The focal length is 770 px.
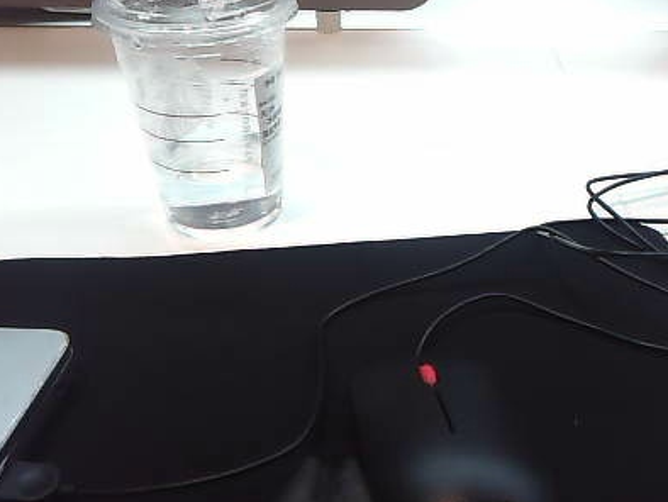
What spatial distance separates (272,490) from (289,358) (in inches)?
2.65

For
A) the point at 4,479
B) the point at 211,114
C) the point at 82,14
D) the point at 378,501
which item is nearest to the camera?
the point at 378,501

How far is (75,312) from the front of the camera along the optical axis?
365 mm

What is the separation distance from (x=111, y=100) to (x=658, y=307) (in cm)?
41.5

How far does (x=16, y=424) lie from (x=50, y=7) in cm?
53.2

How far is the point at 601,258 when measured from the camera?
1.245 ft

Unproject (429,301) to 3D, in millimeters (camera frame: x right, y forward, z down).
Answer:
(45, 360, 23)

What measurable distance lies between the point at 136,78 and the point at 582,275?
0.235 meters

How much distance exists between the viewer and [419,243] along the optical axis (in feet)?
1.314

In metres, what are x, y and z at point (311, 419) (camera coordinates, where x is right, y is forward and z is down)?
(-0.008, 0.301, 0.064)

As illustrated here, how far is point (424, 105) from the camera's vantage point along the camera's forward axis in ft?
1.835

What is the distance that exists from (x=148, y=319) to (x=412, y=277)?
12.3 centimetres

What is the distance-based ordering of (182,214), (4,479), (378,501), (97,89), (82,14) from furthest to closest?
1. (82,14)
2. (97,89)
3. (182,214)
4. (4,479)
5. (378,501)

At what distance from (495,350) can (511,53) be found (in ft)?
1.270

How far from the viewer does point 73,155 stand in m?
0.509

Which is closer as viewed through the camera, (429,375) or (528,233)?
(429,375)

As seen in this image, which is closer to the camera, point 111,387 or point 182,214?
point 111,387

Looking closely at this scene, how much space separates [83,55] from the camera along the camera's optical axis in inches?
26.14

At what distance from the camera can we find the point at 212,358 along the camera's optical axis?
336 mm

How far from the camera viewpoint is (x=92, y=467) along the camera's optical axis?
29.1 cm

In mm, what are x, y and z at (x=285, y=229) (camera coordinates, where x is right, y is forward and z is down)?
(-26, 425, -12)

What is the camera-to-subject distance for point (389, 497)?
0.804 ft
